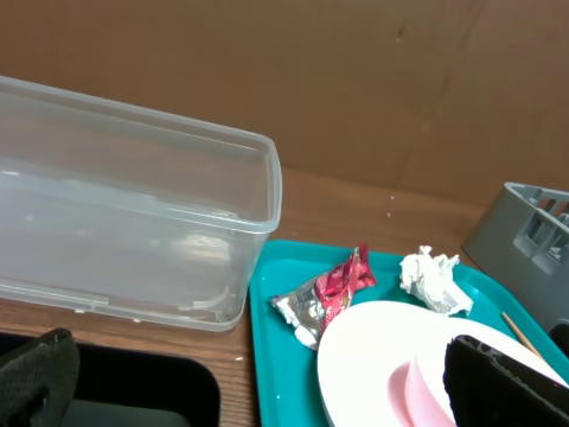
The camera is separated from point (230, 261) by 27.7 cm.
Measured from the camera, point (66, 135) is 39.6 cm away.
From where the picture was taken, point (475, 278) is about 45.8 cm away.
